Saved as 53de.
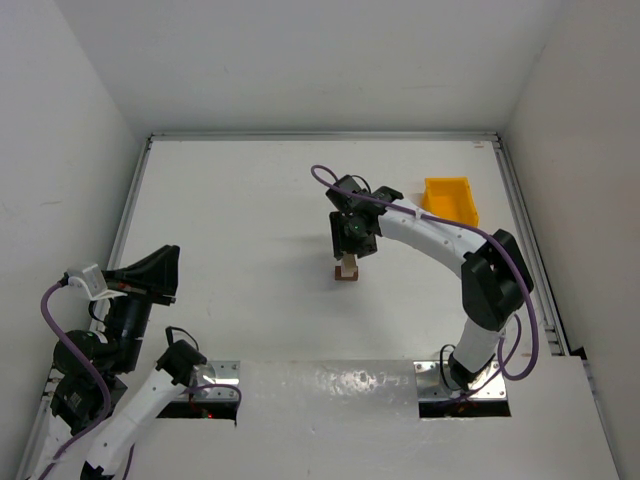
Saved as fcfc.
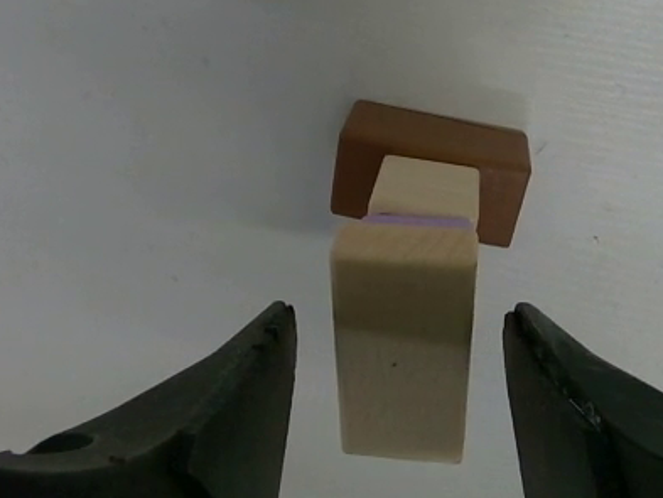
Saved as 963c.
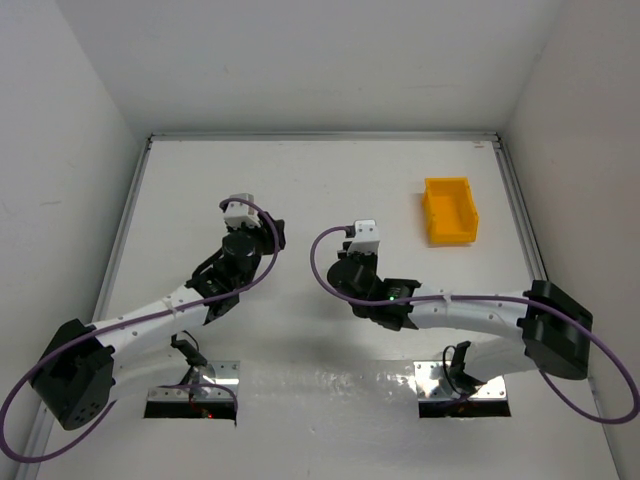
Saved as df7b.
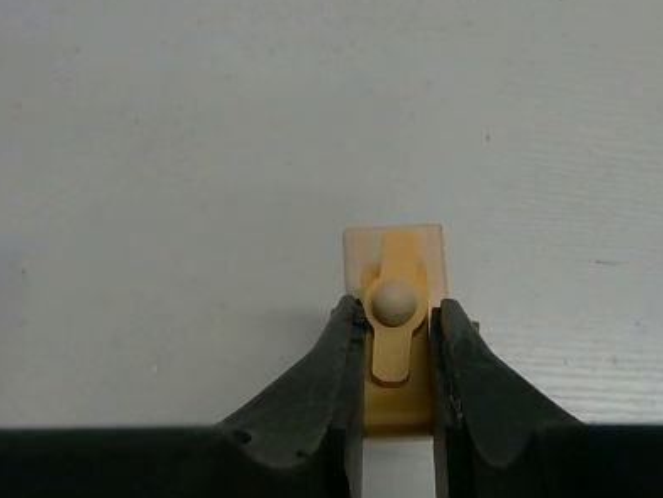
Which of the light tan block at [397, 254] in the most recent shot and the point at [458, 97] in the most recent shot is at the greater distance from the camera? the point at [458, 97] in the most recent shot
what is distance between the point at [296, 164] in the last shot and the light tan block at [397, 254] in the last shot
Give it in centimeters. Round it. 19 cm
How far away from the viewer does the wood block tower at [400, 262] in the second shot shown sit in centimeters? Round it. 14 cm
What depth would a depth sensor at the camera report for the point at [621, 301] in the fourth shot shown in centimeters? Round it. 28 cm
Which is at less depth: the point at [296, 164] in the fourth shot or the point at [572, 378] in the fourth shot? the point at [572, 378] in the fourth shot
